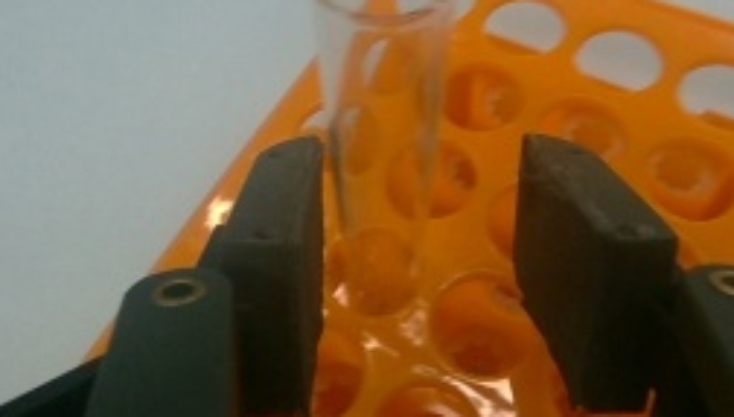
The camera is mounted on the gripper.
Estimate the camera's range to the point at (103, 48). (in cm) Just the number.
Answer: 22.3
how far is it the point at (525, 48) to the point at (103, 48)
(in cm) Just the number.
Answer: 15.3
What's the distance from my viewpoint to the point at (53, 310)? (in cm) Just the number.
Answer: 17.8
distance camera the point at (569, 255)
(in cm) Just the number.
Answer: 8.1
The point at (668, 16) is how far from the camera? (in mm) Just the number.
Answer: 140
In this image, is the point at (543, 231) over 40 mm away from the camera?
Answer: yep
